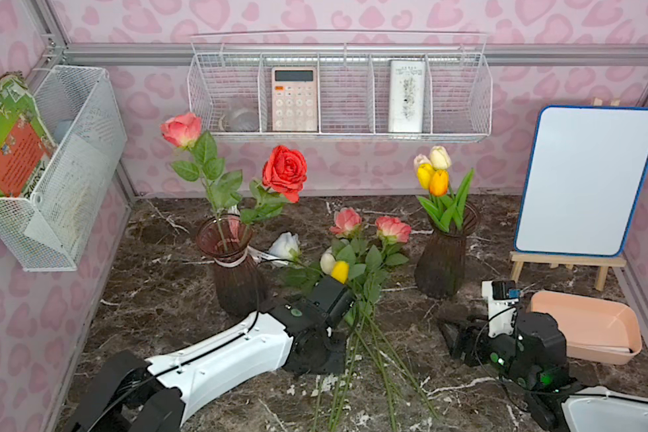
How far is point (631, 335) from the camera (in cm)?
96.0
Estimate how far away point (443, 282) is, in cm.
99.7
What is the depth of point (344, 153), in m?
1.186
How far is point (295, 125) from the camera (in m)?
0.966
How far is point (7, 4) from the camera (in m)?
0.835
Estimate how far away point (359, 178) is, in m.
1.241
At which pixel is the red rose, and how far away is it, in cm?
(285, 170), 73.8 cm
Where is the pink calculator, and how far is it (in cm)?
(296, 92), 95.4 cm
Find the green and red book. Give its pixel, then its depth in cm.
(2, 149), 72.9 cm
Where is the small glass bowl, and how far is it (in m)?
(238, 121), 0.940 m
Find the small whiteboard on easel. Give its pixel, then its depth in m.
(578, 206), 0.961 m
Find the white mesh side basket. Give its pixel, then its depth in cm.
(49, 230), 74.0 cm
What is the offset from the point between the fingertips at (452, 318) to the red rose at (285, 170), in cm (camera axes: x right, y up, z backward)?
-28.7, 24.9, 16.1
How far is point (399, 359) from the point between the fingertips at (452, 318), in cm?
13.6
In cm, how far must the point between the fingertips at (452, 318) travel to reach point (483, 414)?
17.7
